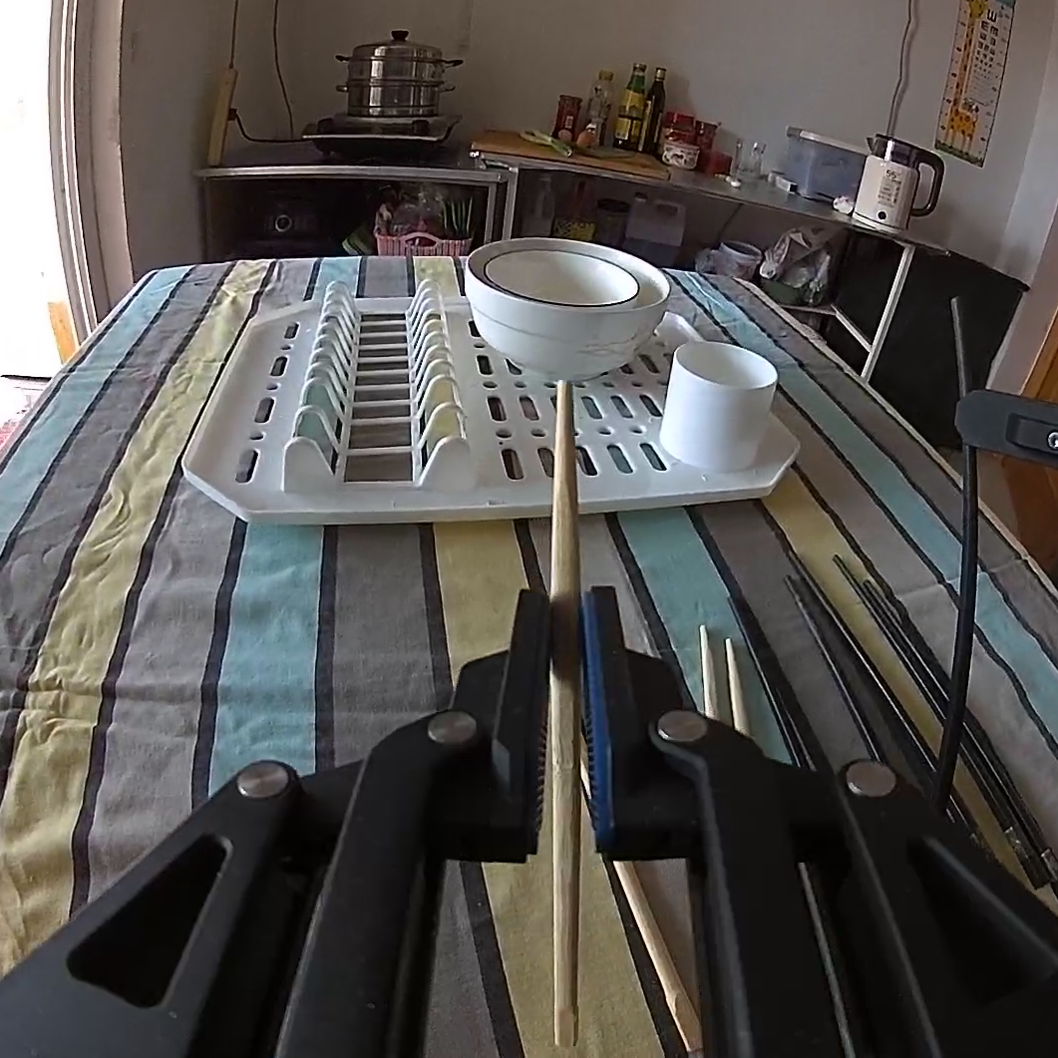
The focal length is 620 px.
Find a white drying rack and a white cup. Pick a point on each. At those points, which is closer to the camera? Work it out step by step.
White drying rack: at (273, 481), depth: about 31.5 cm
White cup: at (717, 406), depth: about 35.9 cm
Comparison: 31.5 < 35.9
Closer: white drying rack
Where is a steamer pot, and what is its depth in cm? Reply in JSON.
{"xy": [398, 82], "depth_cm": 121.4}
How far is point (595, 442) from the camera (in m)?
0.399
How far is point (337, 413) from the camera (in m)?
0.375
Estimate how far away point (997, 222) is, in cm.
169.5
